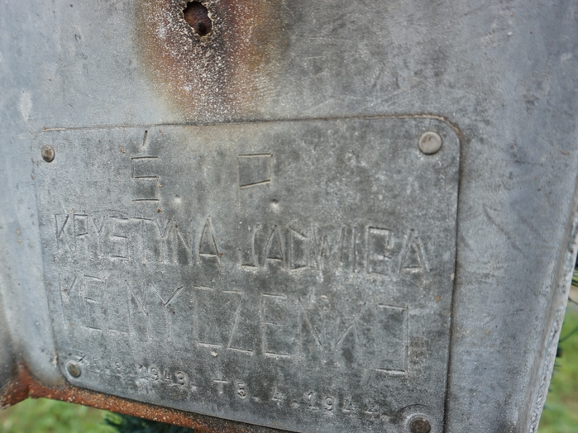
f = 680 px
**I want to know how far the metal grave marker at (259, 270) is from the camera. Answer in cm.**
Around 23.8 cm.

**In this picture, how far from the camera is the surface at (309, 52)? Answer in cm.**
Estimated at 21.6 cm.

**Which of the surface at (101, 87) or the surface at (500, 230) is the shorter distance from the camera?**
The surface at (500, 230) is nearer.

